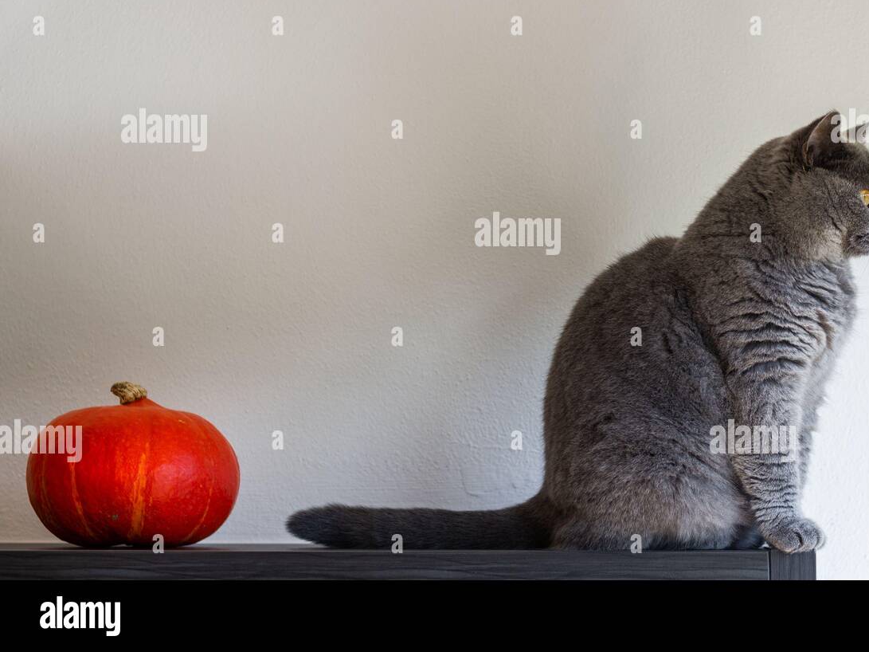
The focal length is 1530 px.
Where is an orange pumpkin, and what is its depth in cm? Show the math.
Pixel: (135, 476)
Edges: (27, 482), (238, 469)
Apparent span = √((238 - 27)² + (482 - 469)²) = 211 px
Physical span ≈ 17.6 cm
Depth = focal length · physical span / apparent span = 1530 · 17.6 / 211 = 127.6 cm
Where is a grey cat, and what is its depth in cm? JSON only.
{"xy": [686, 373], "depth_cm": 131.3}
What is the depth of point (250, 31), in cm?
156.7
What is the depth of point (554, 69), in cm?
157.4
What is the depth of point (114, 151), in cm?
154.6
